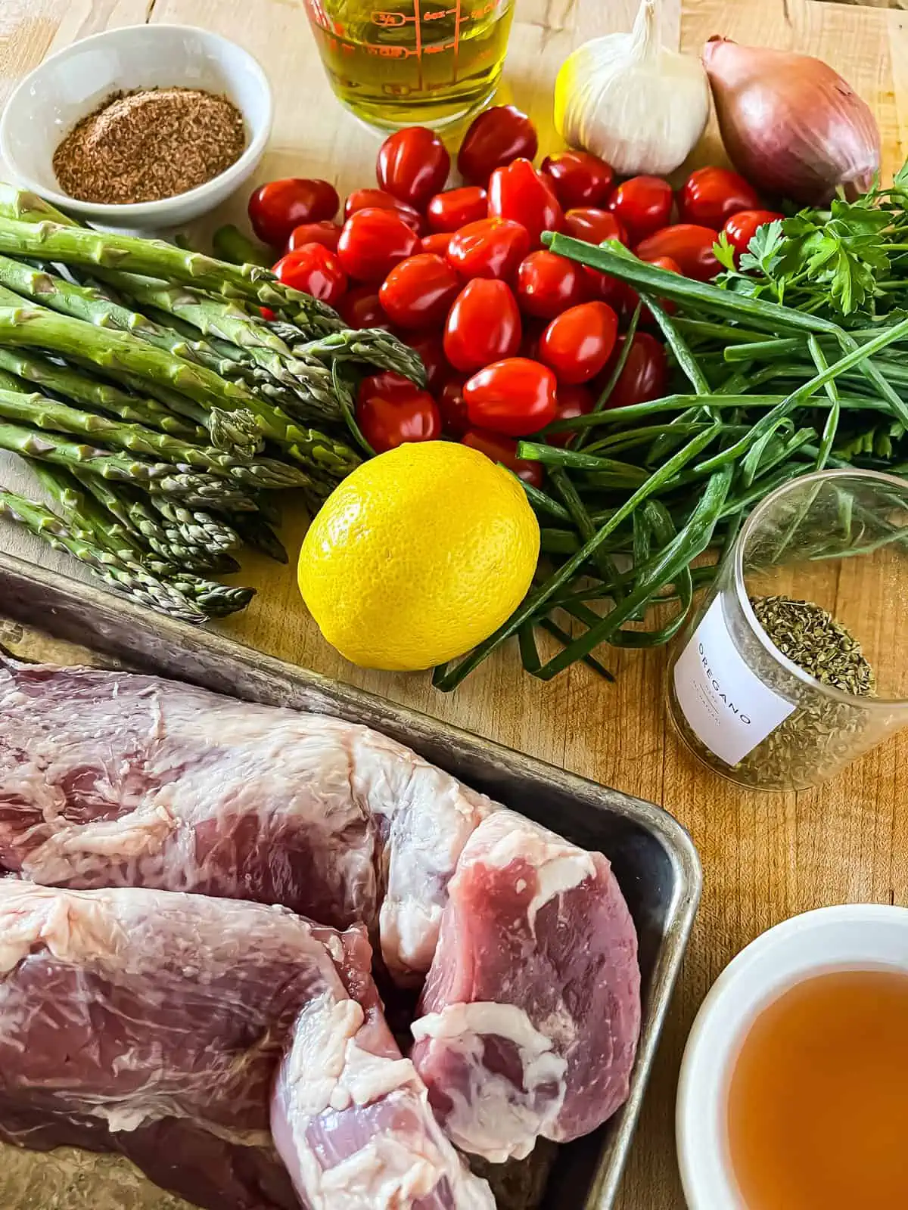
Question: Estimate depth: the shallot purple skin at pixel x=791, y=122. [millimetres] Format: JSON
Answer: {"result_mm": 557}

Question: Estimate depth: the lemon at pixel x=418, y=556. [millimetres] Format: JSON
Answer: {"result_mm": 440}

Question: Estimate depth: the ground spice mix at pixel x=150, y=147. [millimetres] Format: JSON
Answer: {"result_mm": 575}

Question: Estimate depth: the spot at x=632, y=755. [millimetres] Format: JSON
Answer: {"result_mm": 493}

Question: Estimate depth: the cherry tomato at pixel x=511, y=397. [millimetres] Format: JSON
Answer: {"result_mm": 501}

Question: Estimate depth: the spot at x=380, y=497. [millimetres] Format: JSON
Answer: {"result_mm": 448}

